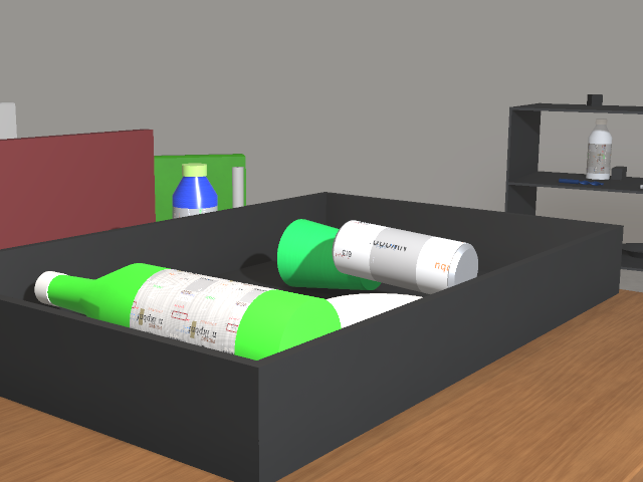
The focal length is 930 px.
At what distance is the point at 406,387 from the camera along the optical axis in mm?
668

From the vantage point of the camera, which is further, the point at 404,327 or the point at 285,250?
the point at 285,250

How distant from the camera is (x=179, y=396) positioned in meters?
0.57

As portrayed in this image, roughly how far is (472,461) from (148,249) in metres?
0.50

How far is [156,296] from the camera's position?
72.3 cm

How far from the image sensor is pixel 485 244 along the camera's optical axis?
1.09 m

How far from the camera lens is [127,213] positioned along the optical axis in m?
1.43

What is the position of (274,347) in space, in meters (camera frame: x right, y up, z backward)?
(-0.032, -0.074, -0.646)

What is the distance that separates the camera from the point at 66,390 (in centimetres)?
64.2

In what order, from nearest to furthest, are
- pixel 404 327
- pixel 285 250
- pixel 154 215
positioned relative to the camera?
1. pixel 404 327
2. pixel 285 250
3. pixel 154 215

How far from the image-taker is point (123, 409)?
608mm

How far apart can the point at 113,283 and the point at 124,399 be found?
0.17 meters

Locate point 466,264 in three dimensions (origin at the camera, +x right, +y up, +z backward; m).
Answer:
(0.131, -0.021, -0.840)

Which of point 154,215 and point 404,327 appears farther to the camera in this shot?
point 154,215

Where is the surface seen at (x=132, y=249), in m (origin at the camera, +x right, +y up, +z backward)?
(-0.195, -0.009, -0.965)

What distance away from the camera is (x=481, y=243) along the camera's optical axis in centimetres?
109.8

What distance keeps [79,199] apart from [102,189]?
0.146 ft

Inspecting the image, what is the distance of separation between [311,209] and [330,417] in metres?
0.63

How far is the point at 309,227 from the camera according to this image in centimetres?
98.7

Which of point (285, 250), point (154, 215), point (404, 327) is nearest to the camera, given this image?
point (404, 327)

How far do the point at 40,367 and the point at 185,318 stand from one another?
108 millimetres

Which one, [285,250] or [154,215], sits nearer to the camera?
[285,250]

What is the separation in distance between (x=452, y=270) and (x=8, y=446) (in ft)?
1.31
